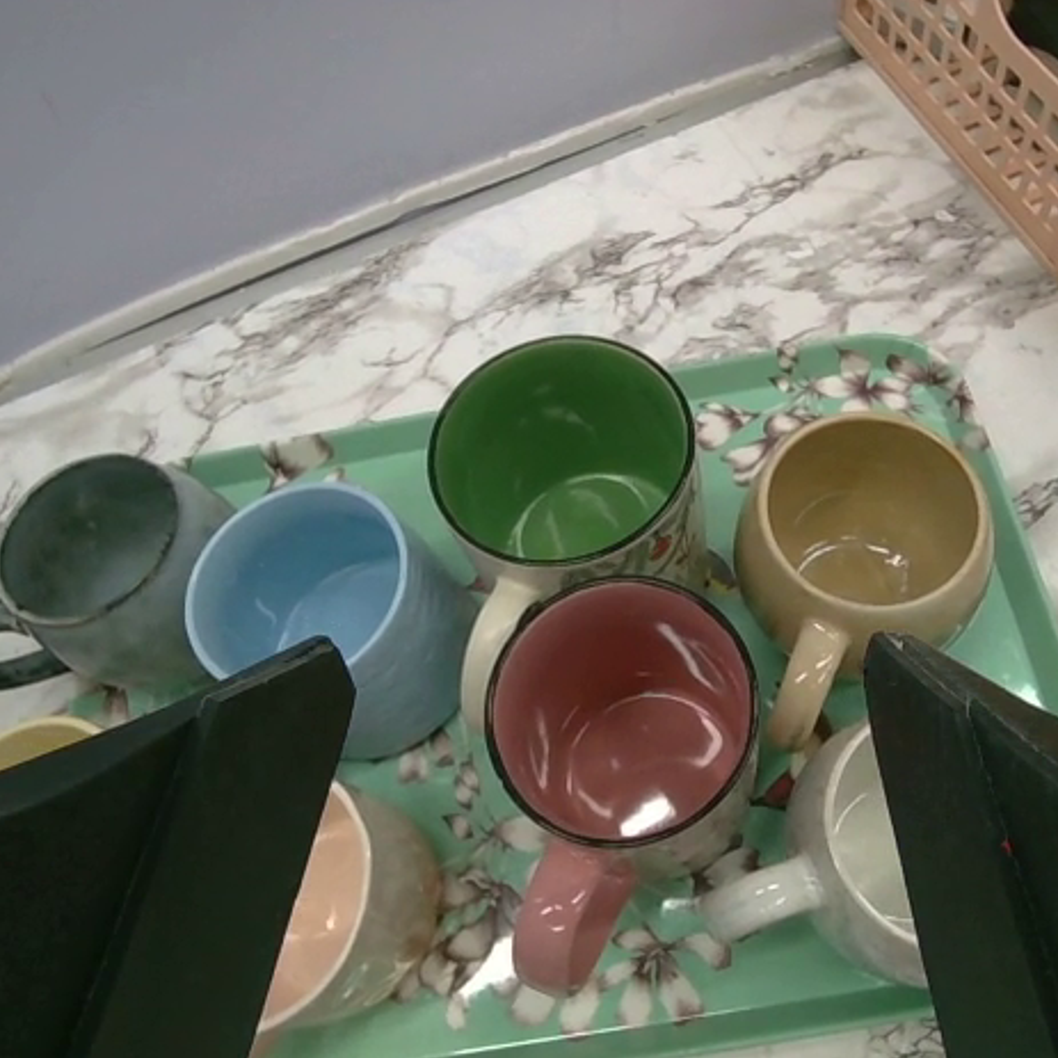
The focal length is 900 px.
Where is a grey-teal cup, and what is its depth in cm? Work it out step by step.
Position in the image: (99, 549)
Endpoints: (87, 460), (87, 677)
Apparent span = 677 − 460 = 217 px
Actual span ≈ 9.3 cm
Depth = focal length × actual span ÷ apparent span = 900 × 9.3 ÷ 217 = 38.6 cm
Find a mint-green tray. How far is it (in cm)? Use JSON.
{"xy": [672, 990], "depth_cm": 34.8}
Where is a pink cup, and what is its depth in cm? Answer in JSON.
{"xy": [622, 698], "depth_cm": 38.9}
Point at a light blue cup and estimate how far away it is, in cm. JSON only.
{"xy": [316, 560], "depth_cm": 41.1}
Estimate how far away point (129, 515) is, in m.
0.391
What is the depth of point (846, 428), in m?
0.353
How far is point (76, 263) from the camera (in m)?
0.521
